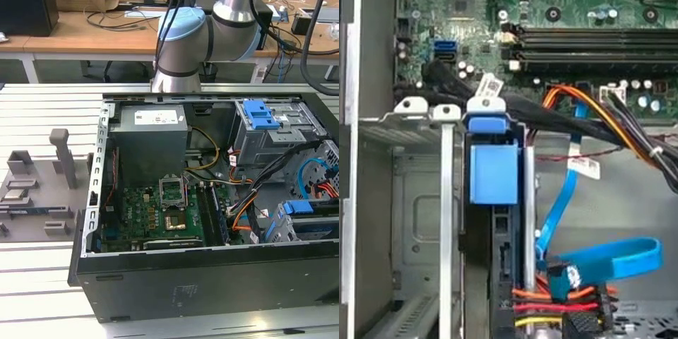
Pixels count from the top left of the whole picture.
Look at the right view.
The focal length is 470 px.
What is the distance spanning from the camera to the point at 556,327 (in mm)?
211

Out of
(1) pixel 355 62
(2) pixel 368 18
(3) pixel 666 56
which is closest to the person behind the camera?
(1) pixel 355 62

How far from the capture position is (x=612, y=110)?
30.8 cm

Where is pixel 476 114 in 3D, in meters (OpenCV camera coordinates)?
(-0.014, -0.025, 0.210)

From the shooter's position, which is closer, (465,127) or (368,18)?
(465,127)

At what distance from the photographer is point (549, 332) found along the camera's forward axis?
0.688ft

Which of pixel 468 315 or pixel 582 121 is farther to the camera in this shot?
pixel 582 121

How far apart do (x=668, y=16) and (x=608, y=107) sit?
0.103 metres

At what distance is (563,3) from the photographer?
353 mm

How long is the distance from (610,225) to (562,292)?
0.156 meters

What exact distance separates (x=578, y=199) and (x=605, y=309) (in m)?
0.156

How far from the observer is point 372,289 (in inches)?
11.86

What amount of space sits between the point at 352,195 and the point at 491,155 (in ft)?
0.204

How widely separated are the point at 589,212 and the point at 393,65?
18.7cm

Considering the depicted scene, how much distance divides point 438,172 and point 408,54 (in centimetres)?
9.2

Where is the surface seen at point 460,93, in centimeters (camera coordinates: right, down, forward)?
(-3.0, -4.8, 29.2)

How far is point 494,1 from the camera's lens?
35.3cm

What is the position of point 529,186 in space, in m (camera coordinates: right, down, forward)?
(0.010, 0.008, 0.220)

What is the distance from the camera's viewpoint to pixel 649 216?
36.7 centimetres

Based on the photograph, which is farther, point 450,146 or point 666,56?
point 666,56

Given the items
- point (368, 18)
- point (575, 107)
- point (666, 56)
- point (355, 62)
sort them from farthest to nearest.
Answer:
point (666, 56), point (575, 107), point (368, 18), point (355, 62)

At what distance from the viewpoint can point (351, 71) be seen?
20.1cm

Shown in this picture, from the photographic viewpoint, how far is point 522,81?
34.9 cm
